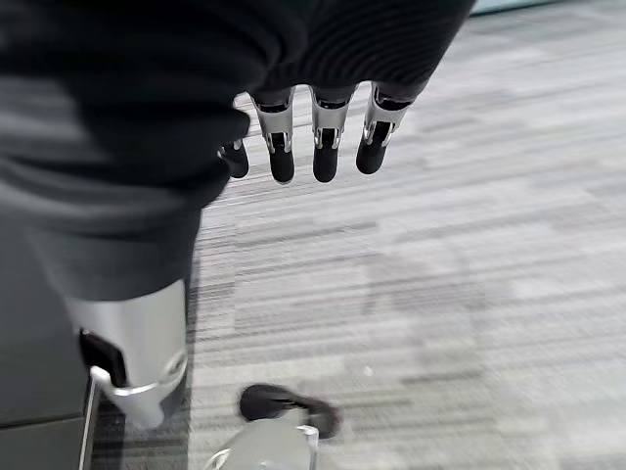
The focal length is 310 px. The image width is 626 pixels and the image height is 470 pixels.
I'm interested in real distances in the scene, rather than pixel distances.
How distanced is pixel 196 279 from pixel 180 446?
350 mm

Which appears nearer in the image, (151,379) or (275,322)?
(151,379)

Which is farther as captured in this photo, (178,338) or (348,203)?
(348,203)

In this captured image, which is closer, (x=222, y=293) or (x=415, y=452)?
(x=415, y=452)

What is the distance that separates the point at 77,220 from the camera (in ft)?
0.20

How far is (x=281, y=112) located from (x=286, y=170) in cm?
5.5

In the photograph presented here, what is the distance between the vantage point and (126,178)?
61mm

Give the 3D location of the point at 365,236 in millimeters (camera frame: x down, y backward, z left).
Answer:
(-28, -674, -149)

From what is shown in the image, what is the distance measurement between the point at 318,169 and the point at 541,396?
57.1 centimetres

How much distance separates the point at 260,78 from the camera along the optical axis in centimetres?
7.0

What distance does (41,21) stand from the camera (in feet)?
0.15

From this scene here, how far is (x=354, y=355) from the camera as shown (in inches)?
23.47

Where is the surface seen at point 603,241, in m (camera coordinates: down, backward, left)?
(-0.014, -0.557, -0.556)

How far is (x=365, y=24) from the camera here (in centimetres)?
7.0

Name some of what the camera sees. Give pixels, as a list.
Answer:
- grey plank floor [469,255]

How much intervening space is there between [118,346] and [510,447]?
2.096ft

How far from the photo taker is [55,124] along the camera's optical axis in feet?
0.17

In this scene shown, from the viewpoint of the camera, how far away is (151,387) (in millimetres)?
85
